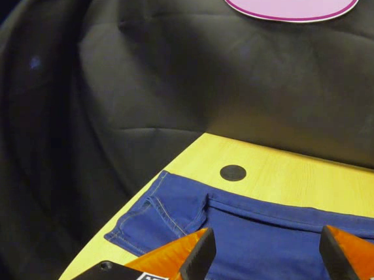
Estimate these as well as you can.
Is the gap between the camera and the jeans at (277, 247) smaller than 13 inches?
A) No B) Yes
B)
Camera-wise, the black cloth wall at (277, 84) or pixel (340, 64), which is closer?
A) the black cloth wall at (277, 84) B) pixel (340, 64)
B)
Length of the straight line joining the black cloth wall at (277, 84) and the wooden table at (342, 182)?
A) 104.4 inches B) 23.0 inches C) 10.8 inches D) 49.0 inches
C)
I'd like to know which is nearer the camera: the wooden table at (342, 182) or pixel (133, 19).
A) pixel (133, 19) B) the wooden table at (342, 182)
B)
Estimate how far from the lens pixel (269, 123) is.
A) 9.8 inches B) 30.6 inches C) 17.4 inches
C)
depth from camera for pixel (283, 188)
A) 13.9 inches B) 8.0 inches
A)
I'd like the distance from the camera to pixel (148, 162).
A) 18.0 inches B) 12.0 inches C) 27.0 inches
C)
